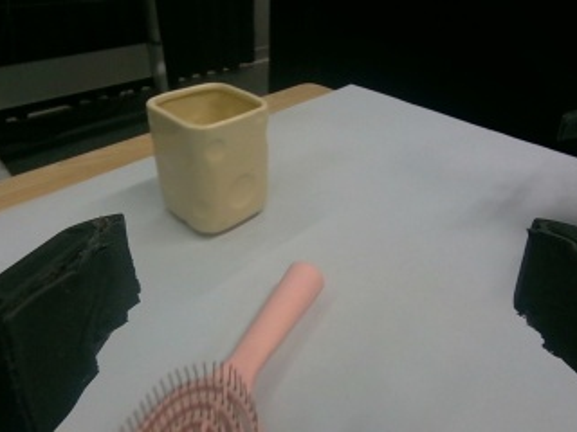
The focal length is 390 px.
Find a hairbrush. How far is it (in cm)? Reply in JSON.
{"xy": [201, 400], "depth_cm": 21.5}
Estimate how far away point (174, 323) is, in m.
0.28
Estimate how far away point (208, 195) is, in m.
0.33
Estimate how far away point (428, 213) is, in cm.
40.2
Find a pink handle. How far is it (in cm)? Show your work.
Position in the image: (302, 283)
Edges: (260, 312), (288, 332)
Size in the image = sqrt((288 - 260)^2 + (332 - 312)^2) = 34 px
True size: about 2.3 cm
Distance = focal length * true size / size in the image = 390 * 2.3 / 34 = 26.4 cm
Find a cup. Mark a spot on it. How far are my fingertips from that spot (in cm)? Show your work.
Where the fingertips would meet: at (320, 242), depth: about 11.4 cm
Cup: at (208, 114), depth: about 37.3 cm
Forward = object depth - fingertip depth = 37.3 - 11.4 = 25.9 cm
Right of the fingertips: about -8.5 cm
Down from the fingertips: about -10.5 cm
Total distance = sqrt(forward^2 + right^2 + down^2) = sqrt(25.9^2 + (-8.5)^2 + (-10.5)^2) = 29.2 cm
